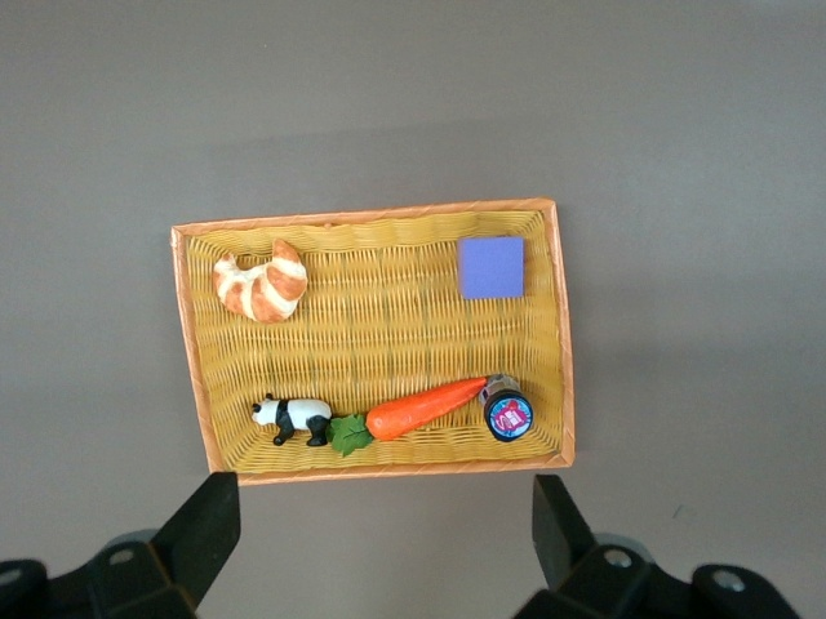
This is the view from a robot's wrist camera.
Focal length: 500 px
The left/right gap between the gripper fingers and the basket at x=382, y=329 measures 30 mm to the left.
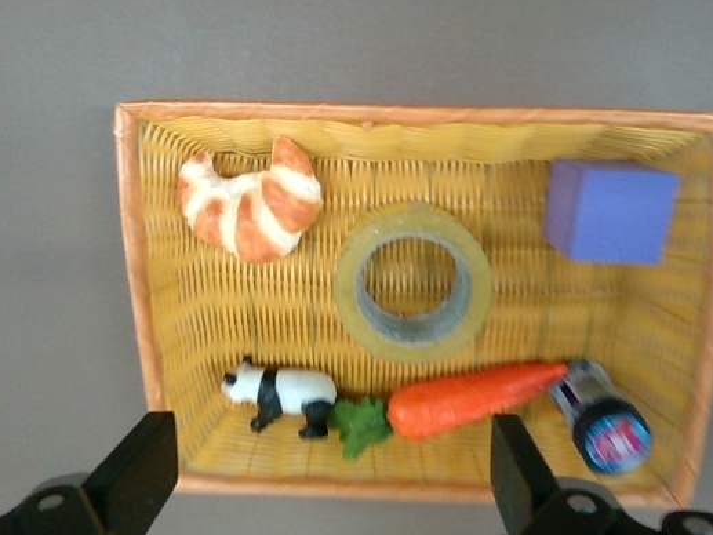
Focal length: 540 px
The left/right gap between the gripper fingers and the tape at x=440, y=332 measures 63 mm to the right.
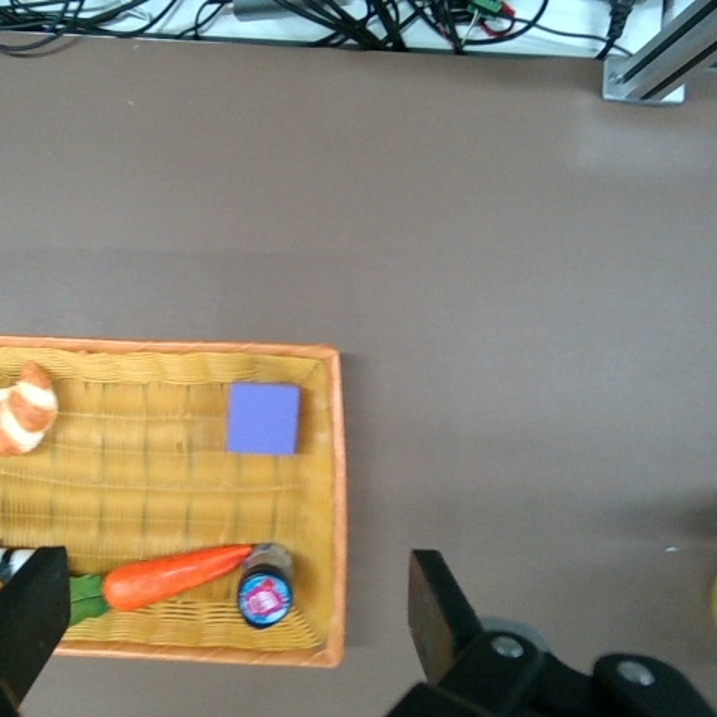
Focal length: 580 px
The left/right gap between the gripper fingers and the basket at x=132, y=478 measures 132 mm to the left.
